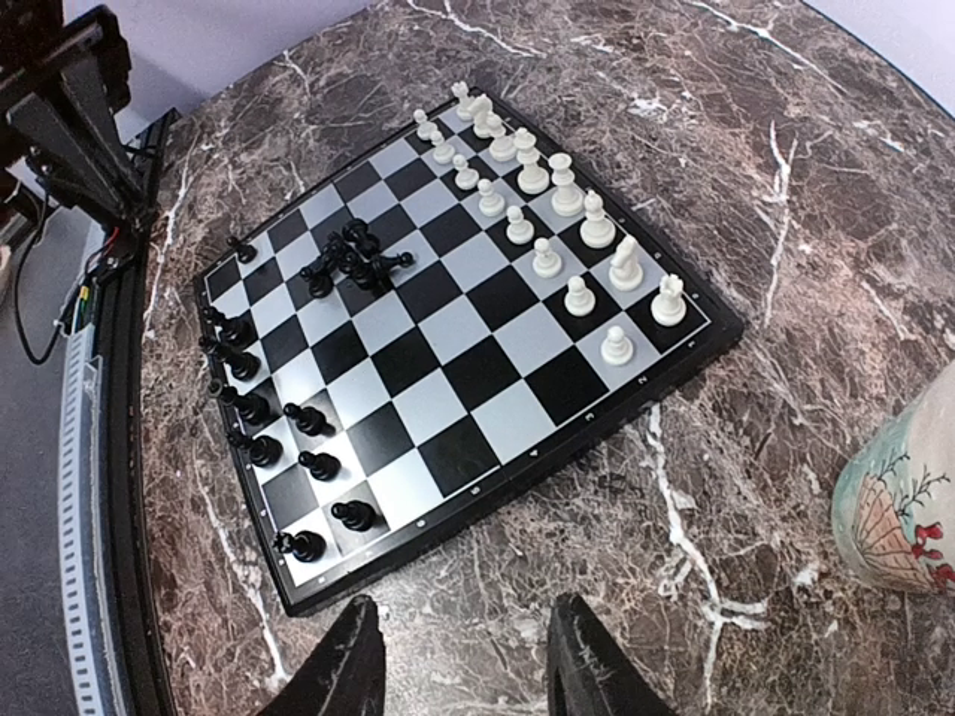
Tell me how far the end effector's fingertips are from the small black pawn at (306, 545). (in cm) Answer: I'd put it at 17.7 centimeters.
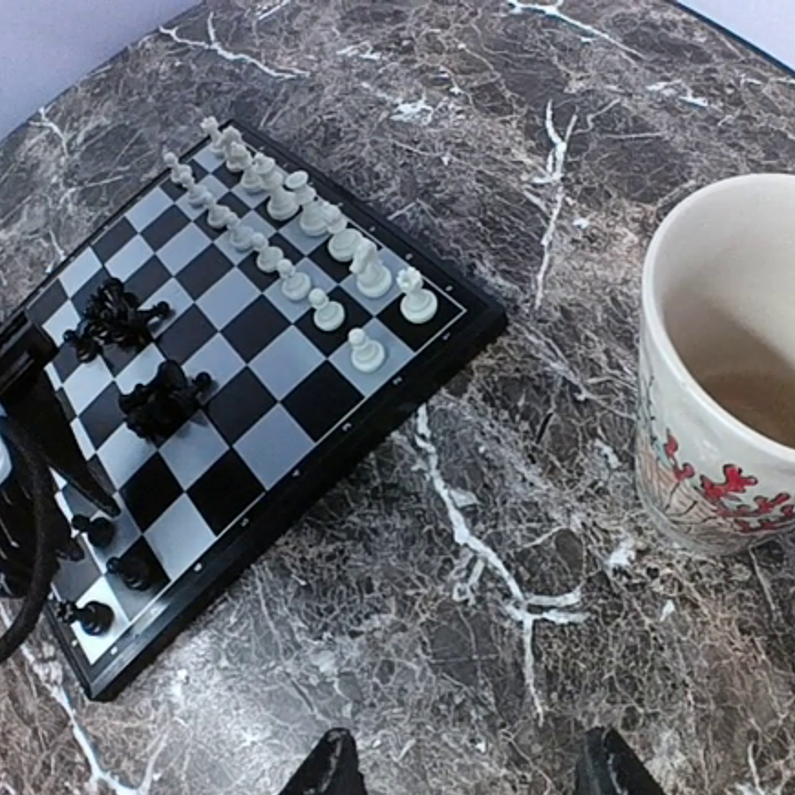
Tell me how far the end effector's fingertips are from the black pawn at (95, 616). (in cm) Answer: I'd put it at 24.6 centimeters.
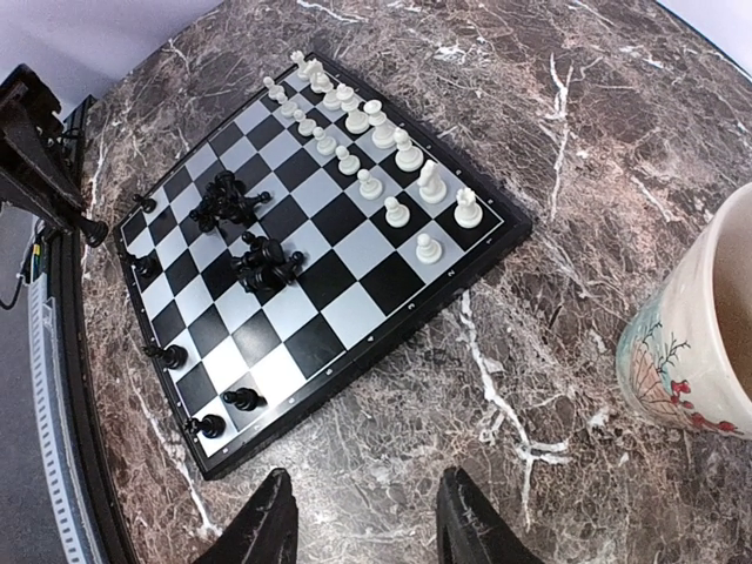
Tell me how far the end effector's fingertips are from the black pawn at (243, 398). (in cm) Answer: I'd put it at 17.7 centimeters.
